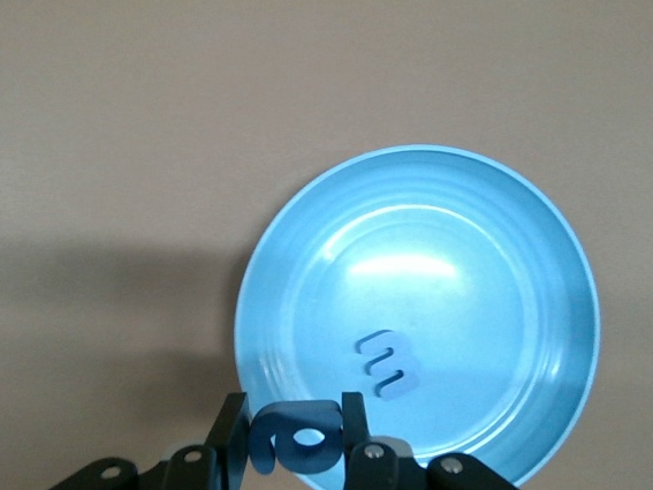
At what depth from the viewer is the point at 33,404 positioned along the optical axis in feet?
0.77

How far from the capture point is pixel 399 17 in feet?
0.86

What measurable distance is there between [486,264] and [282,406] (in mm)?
163

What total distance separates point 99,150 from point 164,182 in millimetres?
39

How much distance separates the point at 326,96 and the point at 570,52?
153 millimetres

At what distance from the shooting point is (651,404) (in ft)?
0.89

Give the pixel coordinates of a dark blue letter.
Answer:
(294, 438)

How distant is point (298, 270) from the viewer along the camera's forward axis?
0.24 meters

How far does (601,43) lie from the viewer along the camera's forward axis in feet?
0.90

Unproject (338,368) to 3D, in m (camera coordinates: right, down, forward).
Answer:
(0.006, 0.069, 0.246)

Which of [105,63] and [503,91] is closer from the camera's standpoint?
[105,63]

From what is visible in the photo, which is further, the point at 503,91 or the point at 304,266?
the point at 503,91

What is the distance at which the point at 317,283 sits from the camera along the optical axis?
24.7 cm

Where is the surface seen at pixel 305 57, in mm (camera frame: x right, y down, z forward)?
(-12, -107, 255)

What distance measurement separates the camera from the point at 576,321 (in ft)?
0.81

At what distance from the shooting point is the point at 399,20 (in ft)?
0.86

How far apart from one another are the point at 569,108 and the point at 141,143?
0.829ft

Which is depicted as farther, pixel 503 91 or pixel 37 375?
pixel 503 91
